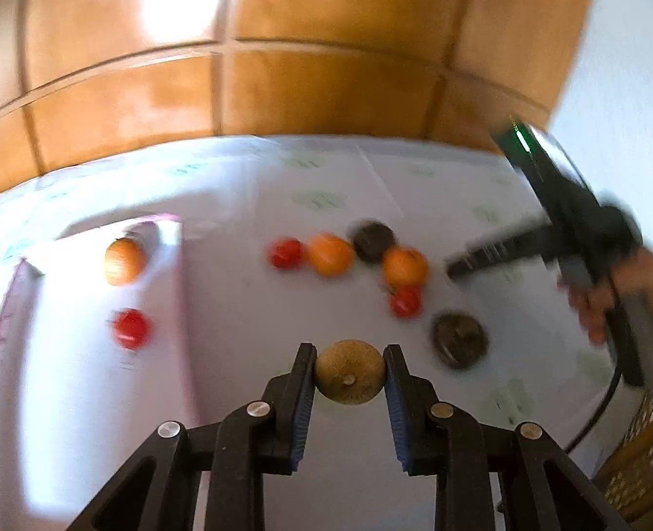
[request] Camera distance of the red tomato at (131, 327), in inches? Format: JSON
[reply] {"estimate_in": 6.4}
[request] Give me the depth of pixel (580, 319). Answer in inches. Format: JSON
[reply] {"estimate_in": 5.9}
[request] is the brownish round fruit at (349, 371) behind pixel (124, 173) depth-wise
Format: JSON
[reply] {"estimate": false}
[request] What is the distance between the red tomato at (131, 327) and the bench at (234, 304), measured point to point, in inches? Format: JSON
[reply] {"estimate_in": 3.2}
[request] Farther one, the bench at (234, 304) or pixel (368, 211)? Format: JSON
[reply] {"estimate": "pixel (368, 211)"}
